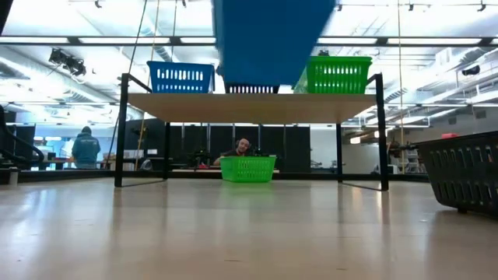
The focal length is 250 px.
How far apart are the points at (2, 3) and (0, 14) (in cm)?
1.5
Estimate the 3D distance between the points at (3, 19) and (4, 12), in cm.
1.0
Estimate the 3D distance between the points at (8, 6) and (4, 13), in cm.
1.1
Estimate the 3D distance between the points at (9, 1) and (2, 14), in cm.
2.0
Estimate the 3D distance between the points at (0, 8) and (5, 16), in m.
0.011
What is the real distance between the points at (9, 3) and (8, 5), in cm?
0.4
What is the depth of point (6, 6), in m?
0.339
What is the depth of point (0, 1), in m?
0.332
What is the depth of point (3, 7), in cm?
33.7
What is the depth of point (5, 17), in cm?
34.4
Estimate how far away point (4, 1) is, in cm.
33.5
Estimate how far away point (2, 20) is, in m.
0.344
